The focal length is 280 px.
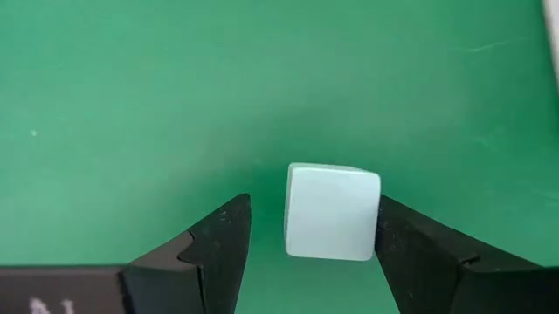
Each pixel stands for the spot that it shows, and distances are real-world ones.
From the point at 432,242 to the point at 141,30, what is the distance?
0.131m

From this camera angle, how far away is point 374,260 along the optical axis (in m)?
0.123

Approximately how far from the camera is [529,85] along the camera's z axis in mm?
120

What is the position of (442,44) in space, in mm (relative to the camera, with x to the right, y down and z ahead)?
(69, -50, 120)

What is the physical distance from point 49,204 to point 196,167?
0.216ft

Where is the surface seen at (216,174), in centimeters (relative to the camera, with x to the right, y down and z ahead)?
(-2.8, 0.6, 12.1)

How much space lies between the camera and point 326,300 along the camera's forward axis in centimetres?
12.4

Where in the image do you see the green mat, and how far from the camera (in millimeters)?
(175,86), 119 millimeters

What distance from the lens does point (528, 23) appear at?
119 millimetres

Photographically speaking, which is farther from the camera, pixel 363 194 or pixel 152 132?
pixel 152 132

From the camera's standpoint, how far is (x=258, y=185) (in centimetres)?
12.1

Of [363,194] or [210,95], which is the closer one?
[363,194]

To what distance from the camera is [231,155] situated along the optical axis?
0.120 m

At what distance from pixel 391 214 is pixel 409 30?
0.268ft

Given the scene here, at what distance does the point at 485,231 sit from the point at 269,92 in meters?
0.112

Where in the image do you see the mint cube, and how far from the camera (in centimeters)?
(333, 213), 9.5 centimeters

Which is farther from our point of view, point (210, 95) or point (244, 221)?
point (210, 95)

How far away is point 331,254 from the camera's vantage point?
0.314 feet

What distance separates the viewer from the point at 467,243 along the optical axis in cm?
6.5
